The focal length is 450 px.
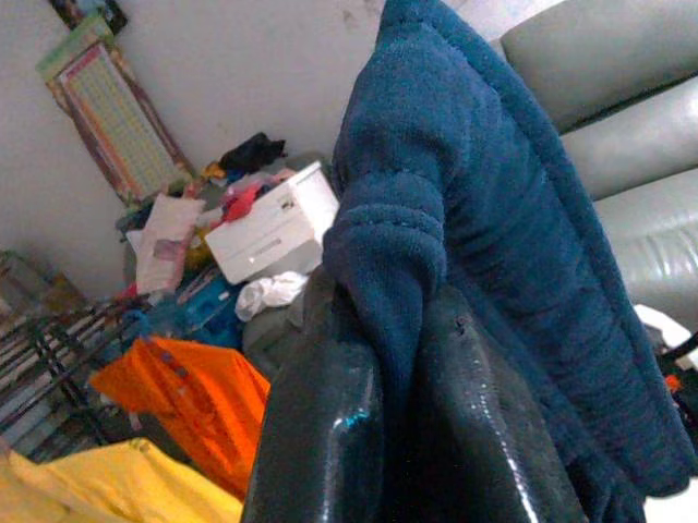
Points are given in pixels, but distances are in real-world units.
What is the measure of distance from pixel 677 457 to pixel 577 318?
0.244 ft

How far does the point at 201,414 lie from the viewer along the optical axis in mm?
980

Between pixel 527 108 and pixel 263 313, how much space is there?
4.111ft

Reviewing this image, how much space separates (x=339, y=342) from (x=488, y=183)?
6.2cm

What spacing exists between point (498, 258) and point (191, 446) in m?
1.062

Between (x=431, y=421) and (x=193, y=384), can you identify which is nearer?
(x=431, y=421)

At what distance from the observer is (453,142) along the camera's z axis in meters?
0.086

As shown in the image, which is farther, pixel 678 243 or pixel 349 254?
pixel 678 243

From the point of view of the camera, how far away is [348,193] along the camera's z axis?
0.268ft

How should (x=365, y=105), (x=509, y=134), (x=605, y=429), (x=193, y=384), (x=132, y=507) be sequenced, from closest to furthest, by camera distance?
(x=365, y=105)
(x=509, y=134)
(x=605, y=429)
(x=132, y=507)
(x=193, y=384)

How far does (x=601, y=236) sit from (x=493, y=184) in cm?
3.8

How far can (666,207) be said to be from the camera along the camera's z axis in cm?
100.2

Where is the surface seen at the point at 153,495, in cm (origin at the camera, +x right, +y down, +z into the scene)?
(-34.7, 41.2, 77.5)

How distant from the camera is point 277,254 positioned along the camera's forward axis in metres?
1.356

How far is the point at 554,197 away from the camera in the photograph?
114 millimetres

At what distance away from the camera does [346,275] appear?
0.230ft

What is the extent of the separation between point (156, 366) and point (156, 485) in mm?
266

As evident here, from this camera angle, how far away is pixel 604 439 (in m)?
0.140

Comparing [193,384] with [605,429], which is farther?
[193,384]

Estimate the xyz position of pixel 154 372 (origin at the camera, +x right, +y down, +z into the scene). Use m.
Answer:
(-0.433, 0.244, 0.973)

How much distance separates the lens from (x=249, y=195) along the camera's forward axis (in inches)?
53.65

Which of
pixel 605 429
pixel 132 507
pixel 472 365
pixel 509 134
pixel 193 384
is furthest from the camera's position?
pixel 193 384

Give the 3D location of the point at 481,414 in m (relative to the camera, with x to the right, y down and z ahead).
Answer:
(0.017, 0.020, 0.057)
